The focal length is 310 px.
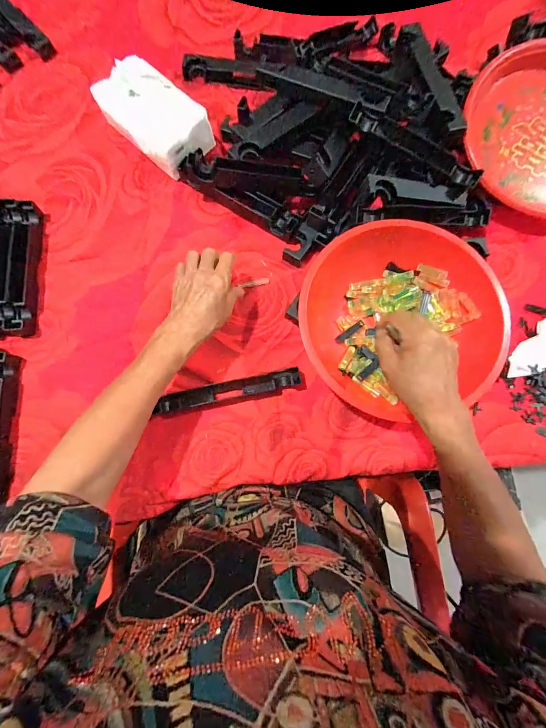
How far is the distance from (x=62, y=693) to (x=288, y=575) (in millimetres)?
153

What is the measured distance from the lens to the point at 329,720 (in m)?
0.16

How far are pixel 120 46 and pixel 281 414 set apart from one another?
0.68 m

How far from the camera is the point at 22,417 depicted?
418mm

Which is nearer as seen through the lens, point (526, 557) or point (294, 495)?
point (526, 557)

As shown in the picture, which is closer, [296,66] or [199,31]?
[296,66]

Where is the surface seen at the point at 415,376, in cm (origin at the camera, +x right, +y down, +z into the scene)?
(13.7, 1.2, 30.2)

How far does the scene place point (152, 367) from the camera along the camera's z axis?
1.078 ft

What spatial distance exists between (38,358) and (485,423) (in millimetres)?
629

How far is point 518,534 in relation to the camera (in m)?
0.30

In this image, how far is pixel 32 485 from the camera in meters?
0.27

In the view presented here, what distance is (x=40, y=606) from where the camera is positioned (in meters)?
0.21

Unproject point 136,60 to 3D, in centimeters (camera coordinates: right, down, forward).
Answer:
(-19.8, -43.8, 45.2)

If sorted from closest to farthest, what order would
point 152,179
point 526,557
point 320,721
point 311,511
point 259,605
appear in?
1. point 320,721
2. point 259,605
3. point 526,557
4. point 311,511
5. point 152,179

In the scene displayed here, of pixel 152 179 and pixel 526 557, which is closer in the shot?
pixel 526 557

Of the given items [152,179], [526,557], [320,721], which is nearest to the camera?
[320,721]

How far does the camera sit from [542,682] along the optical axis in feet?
0.65

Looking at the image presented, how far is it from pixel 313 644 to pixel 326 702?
37mm

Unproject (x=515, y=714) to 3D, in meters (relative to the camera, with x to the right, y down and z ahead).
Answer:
(0.139, 0.202, 0.180)

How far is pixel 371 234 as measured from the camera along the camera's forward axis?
1.412 feet

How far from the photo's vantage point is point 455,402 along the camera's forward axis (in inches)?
11.90

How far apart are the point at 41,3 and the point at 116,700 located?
96.3 centimetres

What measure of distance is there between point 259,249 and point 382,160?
0.21 m
